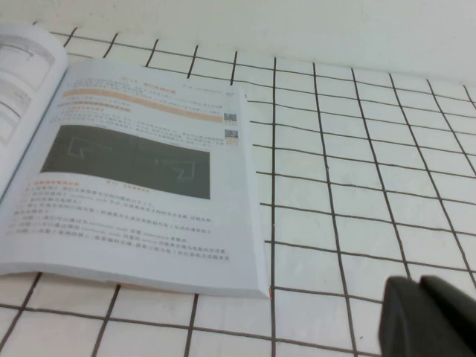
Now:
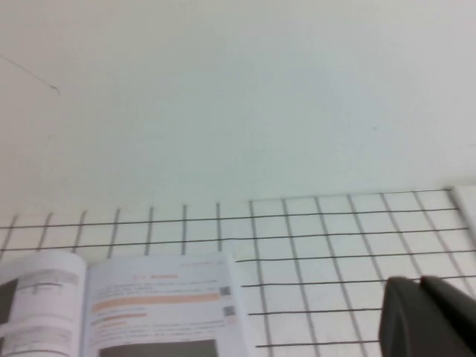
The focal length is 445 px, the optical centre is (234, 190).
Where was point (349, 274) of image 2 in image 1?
[379, 134]
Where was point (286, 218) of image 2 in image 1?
[314, 78]
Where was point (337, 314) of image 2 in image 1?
[359, 164]
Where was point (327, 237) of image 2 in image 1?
[359, 102]
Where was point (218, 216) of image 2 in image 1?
[234, 61]
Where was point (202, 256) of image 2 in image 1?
[209, 83]
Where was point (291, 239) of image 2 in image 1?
[316, 96]
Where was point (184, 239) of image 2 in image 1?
[190, 71]
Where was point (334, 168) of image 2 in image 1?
[381, 29]
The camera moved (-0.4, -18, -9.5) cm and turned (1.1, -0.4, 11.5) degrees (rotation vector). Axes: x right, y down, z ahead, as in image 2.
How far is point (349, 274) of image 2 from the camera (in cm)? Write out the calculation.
In image 1: (379, 134)
Lens distortion: small
With the camera's turn undone = (379, 134) rotated by (-1.1, 0.4, -11.5) degrees = (369, 114)
Shift in y = 114 - 274 = -160 px
Pixels from centre = 114 - 190 = -76 px
Depth = (focal length × move down - pixels from centre × move ahead) / shift = (445 × (-18) - (-76) × (-9.5)) / (-160) = (-8010 - 722) / (-160) = -8732 / (-160) = 54.6 cm
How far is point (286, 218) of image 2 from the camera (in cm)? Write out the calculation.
In image 1: (314, 78)
Lens distortion: small
With the camera's turn undone = (314, 78) rotated by (-1.1, 0.4, -11.5) degrees = (294, 73)
Shift in y = 73 - 218 = -145 px
Pixels from centre = 73 - 190 = -117 px
Depth = (focal length × move down - pixels from centre × move ahead) / shift = (445 × (-18) - (-117) × (-9.5)) / (-145) = (-8010 - 1111.5) / (-145) = -9121.5 / (-145) = 62.9 cm
